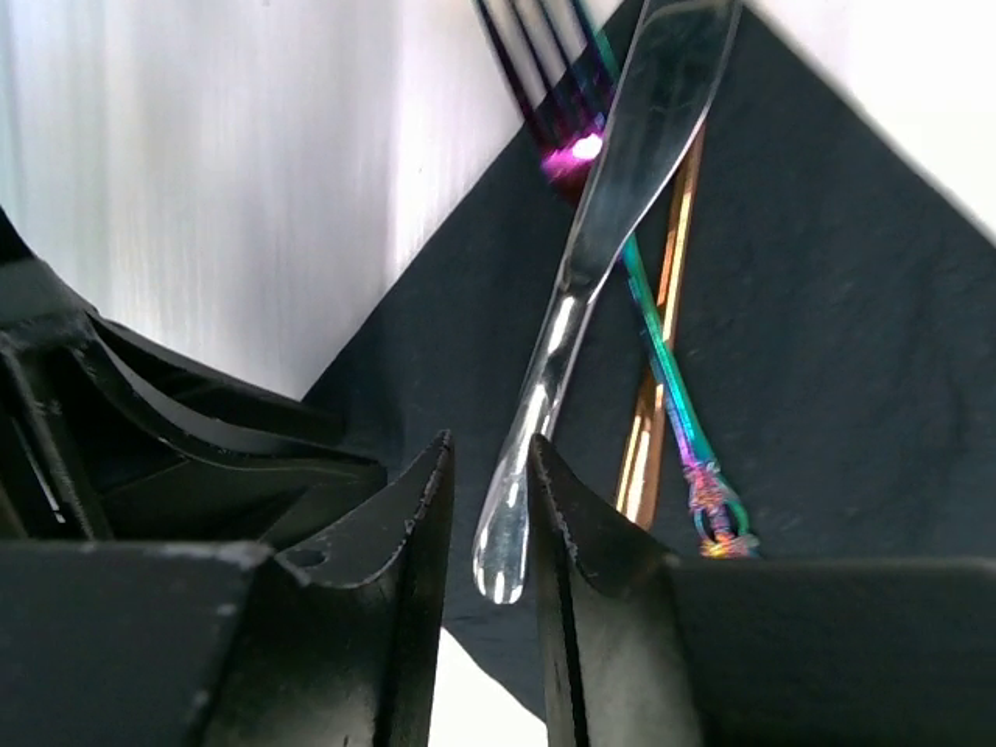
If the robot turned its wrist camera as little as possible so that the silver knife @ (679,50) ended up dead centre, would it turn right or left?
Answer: right
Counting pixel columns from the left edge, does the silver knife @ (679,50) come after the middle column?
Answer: yes
